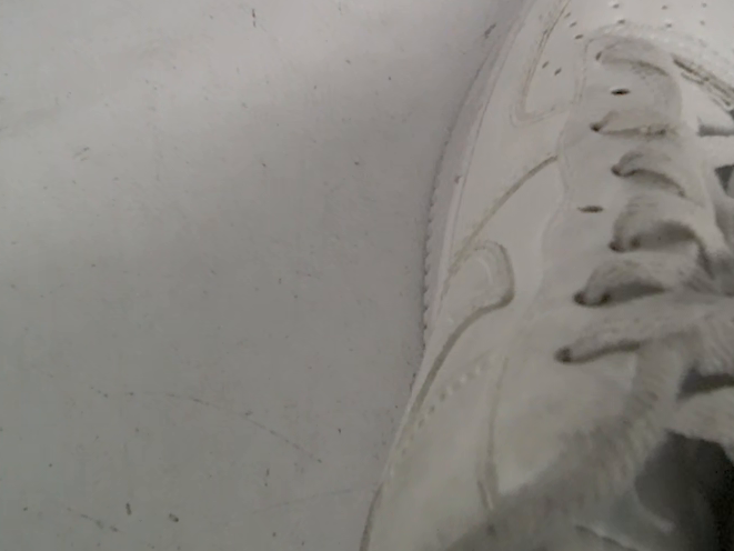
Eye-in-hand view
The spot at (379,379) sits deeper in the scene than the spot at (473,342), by 7.8 centimeters.
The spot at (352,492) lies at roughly 18.5 centimeters from the camera.
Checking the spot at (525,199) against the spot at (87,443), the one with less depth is the spot at (525,199).
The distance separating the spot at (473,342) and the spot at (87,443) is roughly 10.2 centimeters.
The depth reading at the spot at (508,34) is 18.7 centimeters.
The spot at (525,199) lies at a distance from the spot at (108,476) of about 10.9 centimeters.
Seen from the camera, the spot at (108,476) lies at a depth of 17.3 centimeters.
